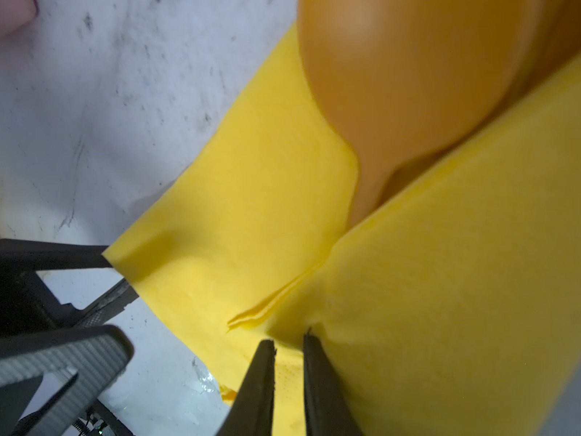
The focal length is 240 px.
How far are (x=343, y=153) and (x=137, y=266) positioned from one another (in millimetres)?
116

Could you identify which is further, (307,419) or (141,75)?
(141,75)

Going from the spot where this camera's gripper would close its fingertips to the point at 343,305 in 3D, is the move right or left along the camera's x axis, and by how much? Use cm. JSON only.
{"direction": "right", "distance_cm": 1.9}

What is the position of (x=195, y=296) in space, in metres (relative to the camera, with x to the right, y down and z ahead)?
(-0.048, 0.037, 0.122)

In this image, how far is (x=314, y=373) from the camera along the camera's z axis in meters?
0.075

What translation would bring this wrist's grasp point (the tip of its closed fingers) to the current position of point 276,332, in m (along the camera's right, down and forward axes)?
(-0.003, -0.006, 0.000)

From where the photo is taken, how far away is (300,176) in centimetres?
7.2

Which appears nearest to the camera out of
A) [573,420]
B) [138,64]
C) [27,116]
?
[573,420]

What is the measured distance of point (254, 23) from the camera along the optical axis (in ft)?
0.217

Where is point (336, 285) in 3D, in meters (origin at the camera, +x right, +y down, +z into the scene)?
(0.013, 0.019, 0.073)

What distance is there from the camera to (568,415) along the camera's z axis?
0.062 m

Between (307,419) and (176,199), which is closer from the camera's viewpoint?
(307,419)

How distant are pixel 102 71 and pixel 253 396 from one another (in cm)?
13.5

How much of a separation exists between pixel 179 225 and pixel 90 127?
7.7cm

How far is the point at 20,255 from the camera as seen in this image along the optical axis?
112 mm

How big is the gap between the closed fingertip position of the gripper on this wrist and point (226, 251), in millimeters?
42

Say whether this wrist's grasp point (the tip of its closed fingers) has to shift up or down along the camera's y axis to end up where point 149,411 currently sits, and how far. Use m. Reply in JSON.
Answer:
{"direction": "down", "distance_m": 0.128}

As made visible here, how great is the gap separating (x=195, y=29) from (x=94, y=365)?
10.8 cm

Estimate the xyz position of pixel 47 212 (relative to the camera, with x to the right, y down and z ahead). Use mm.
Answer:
(-208, -5, 203)

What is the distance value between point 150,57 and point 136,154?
1.65 inches

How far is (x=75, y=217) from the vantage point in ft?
0.576

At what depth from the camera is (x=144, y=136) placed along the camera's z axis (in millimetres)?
106

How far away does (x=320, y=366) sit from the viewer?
77 mm

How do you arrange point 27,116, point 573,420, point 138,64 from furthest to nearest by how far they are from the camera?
1. point 27,116
2. point 138,64
3. point 573,420

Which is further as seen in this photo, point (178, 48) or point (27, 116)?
point (27, 116)

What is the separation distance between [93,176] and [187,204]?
87 millimetres

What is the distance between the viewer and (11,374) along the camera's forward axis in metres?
0.071
